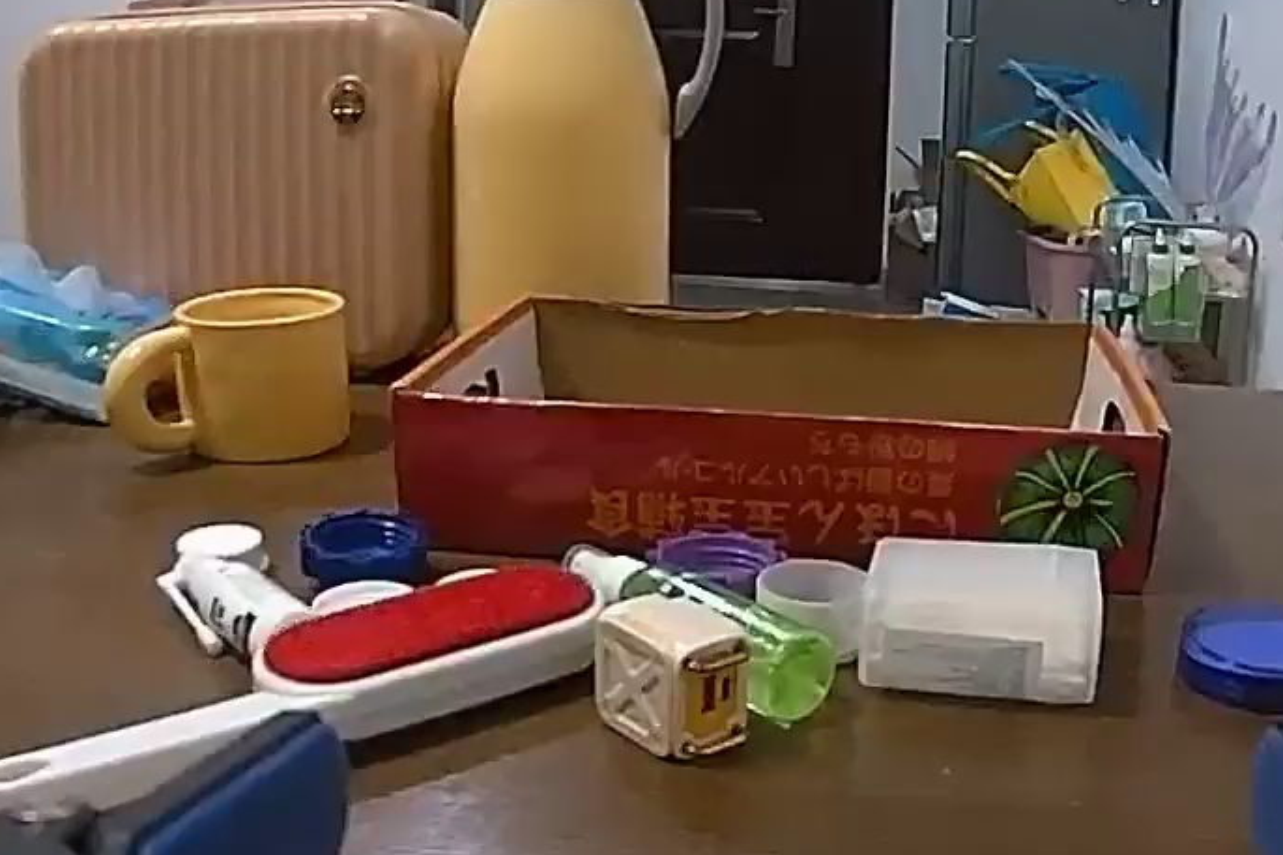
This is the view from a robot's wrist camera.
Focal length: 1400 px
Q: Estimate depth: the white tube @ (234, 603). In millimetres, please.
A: Around 474 mm.
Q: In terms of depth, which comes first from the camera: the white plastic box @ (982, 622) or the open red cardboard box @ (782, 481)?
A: The white plastic box.
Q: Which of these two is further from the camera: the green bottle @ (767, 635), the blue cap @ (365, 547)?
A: The blue cap.
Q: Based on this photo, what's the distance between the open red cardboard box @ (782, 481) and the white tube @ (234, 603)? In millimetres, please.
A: Around 226 mm.
